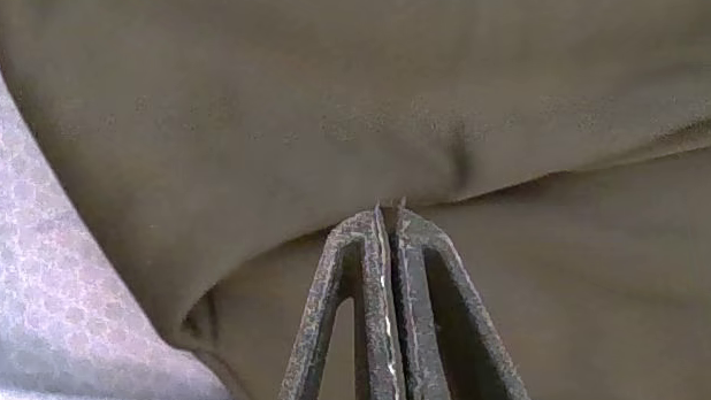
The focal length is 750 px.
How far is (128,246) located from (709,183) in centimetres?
23.2

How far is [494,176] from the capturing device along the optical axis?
280mm

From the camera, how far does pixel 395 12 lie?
27.0 centimetres

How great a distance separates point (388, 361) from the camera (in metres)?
0.092

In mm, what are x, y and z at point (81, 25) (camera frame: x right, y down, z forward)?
(-88, -56, 241)

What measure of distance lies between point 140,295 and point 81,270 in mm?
39

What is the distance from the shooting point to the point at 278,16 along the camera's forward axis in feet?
0.849

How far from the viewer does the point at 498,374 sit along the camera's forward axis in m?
0.091

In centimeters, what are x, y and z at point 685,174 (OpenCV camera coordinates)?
(13.3, -1.0, 31.1)

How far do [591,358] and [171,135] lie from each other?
0.588ft

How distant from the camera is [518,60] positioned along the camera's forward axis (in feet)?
0.941

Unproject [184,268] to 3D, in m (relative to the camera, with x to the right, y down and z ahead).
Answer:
(-0.053, 0.021, 0.229)

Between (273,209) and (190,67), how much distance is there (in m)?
0.055

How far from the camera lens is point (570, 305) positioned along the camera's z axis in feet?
0.953

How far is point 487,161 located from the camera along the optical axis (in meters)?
0.280

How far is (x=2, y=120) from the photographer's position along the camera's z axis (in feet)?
0.820

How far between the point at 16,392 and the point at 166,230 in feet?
0.230

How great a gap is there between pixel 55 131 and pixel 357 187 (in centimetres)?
10.0
